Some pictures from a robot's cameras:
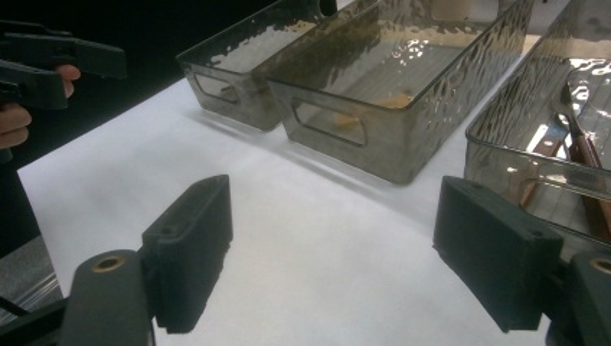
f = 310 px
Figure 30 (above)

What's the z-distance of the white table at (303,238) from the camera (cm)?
~24.9 centimeters.
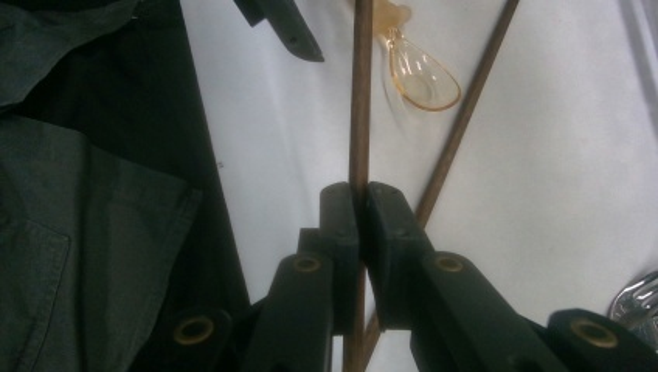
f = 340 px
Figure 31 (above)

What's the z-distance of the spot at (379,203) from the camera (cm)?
~8.4 centimeters.
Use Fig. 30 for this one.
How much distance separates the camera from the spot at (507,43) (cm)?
~31.5 centimeters.
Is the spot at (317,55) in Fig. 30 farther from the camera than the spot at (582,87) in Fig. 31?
Yes.
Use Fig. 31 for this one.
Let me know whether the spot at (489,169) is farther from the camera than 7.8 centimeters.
Yes.
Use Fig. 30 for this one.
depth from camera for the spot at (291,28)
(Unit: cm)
~53.2 centimeters.
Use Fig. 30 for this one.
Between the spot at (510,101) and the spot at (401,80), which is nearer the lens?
The spot at (510,101).
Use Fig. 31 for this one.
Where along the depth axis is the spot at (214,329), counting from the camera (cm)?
~5.4 centimeters.
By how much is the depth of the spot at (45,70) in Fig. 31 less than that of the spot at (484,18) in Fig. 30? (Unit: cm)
15.6 centimeters.
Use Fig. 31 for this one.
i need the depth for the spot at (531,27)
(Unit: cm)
~17.6 centimeters.
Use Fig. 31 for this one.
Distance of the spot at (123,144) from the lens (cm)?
~22.8 centimeters.
